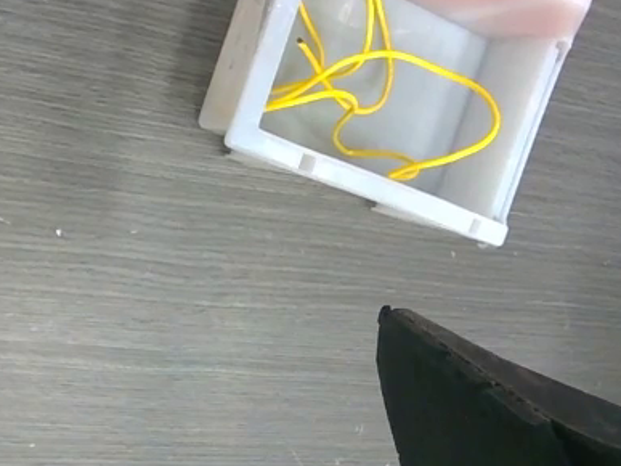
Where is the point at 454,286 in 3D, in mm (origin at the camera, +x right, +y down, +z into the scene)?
(81, 31, 427)

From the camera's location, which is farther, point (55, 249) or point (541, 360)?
point (541, 360)

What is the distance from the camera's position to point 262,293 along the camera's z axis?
370mm

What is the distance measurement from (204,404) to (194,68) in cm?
17.4

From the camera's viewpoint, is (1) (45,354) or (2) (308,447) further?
(2) (308,447)

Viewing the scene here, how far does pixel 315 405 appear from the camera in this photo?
1.304 feet

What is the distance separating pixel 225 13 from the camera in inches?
13.26

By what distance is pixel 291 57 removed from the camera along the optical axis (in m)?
0.354

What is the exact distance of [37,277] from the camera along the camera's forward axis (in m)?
0.315

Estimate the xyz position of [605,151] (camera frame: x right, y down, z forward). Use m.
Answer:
(0.176, -0.049, 0.461)

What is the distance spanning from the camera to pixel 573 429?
8.6 centimetres

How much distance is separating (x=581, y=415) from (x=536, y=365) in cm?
39.3

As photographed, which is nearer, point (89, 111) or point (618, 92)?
point (89, 111)

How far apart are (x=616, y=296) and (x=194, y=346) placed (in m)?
0.285

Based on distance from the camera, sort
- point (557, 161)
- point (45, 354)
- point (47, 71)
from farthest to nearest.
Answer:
1. point (557, 161)
2. point (45, 354)
3. point (47, 71)

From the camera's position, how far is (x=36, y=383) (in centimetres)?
32.2

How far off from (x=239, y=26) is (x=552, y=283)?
10.39 inches

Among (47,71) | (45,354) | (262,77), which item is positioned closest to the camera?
(262,77)

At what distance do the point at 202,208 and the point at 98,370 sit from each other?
0.097 meters

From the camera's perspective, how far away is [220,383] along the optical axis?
1.208 feet

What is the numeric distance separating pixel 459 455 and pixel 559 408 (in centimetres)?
2.2

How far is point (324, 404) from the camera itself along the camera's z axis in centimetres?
40.0

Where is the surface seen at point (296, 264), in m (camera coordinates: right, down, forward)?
(-0.010, 0.017, 0.377)
